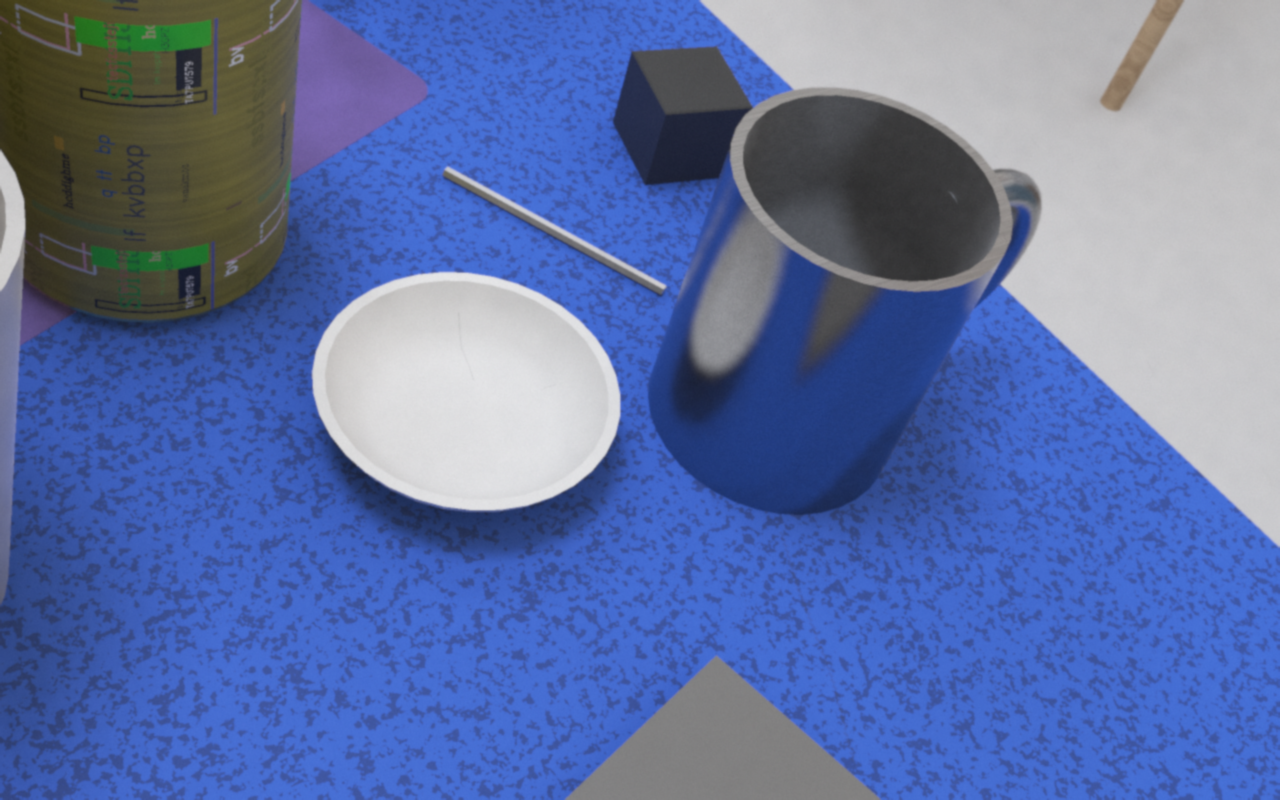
* **range the bowl located at <466, 391> to the block located at <679, 113>:** 4.5 in
* **the spot at pixel <557, 429> → the mug located at <808, 334> length:** 3.1 in
* **the spot at pixel <724, 794> distance from the spot at pixel <646, 208>:** 7.6 in
* **viewer distance to the mug located at <808, 334>:** 13.7 in
* **depth to the block located at <679, 113>:** 17.7 in
